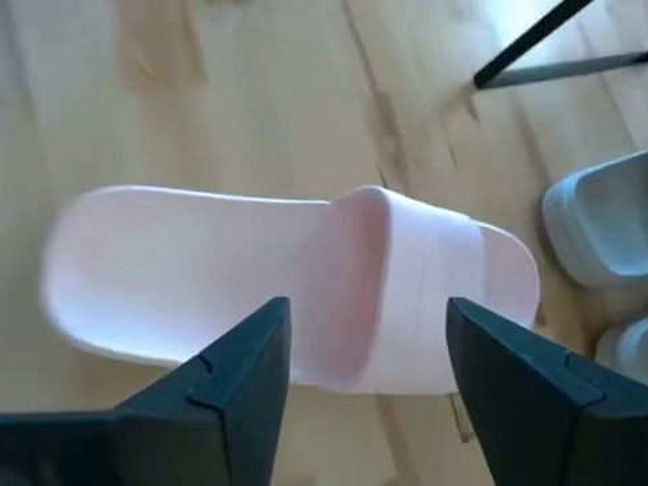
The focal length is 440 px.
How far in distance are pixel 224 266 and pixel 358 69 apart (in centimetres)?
15.6

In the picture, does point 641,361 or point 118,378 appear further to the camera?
point 641,361

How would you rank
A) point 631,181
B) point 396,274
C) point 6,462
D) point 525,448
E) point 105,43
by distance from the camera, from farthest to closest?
point 631,181 → point 105,43 → point 396,274 → point 525,448 → point 6,462

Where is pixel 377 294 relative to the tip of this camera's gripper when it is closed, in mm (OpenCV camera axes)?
(9, 5, 84)

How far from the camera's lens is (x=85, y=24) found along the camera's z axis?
0.235 meters

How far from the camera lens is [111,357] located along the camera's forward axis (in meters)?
0.208

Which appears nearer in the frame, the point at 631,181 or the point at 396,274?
the point at 396,274

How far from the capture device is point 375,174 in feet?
0.885

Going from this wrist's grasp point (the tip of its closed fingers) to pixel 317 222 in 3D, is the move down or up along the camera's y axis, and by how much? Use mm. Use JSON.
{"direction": "up", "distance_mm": 29}

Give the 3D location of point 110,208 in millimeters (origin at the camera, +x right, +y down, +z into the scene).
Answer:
(-95, -15, 198)

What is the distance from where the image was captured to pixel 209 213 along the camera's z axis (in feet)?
0.707

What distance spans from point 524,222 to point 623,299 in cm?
9.7

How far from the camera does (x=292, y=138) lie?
0.257 m

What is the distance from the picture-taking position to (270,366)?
0.279 ft

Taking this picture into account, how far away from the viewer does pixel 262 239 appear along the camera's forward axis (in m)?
0.223

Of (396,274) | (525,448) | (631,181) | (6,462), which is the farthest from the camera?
(631,181)

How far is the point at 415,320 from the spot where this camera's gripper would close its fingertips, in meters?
0.093

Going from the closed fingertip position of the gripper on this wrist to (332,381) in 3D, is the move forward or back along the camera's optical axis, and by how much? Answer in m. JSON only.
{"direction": "forward", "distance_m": 0.094}

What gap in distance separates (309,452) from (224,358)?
0.572ft

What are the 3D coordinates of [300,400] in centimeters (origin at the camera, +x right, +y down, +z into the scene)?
(-1.2, 8.2, 22.9)

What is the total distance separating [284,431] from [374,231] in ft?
0.367

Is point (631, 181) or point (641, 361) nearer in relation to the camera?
point (641, 361)

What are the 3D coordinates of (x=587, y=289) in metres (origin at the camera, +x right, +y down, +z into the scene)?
(0.186, 0.033, 0.302)

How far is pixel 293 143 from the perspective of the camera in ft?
0.844

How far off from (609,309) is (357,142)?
8.48 inches

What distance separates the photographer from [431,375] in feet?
0.674

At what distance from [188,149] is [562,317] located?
0.260m
